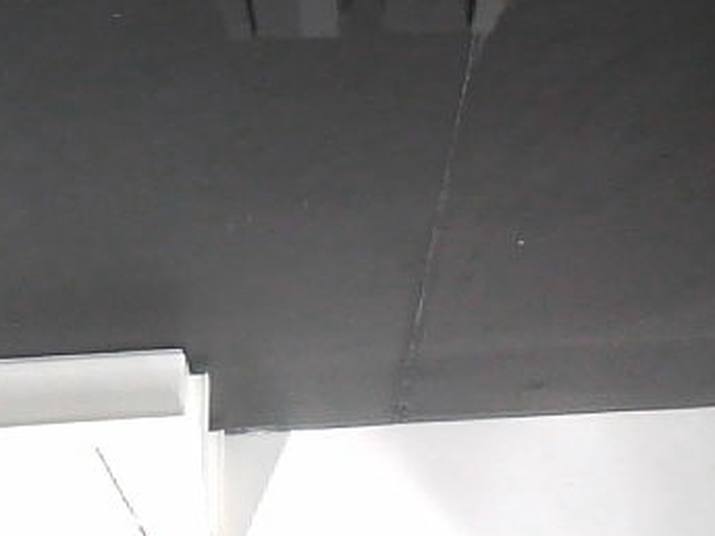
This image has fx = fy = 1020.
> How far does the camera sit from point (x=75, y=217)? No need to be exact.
20 inches or so.
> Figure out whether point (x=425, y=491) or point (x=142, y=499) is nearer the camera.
Closer: point (x=142, y=499)
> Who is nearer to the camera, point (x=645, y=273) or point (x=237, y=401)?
It's point (x=645, y=273).
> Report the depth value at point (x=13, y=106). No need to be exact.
It's roughly 16 inches from the lens.
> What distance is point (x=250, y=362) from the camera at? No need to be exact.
Roughly 28 inches from the viewpoint.
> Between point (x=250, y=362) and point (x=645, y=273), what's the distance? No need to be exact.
That's roughly 11 inches.
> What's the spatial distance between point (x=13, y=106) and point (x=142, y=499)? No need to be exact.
Looks like 14 inches.
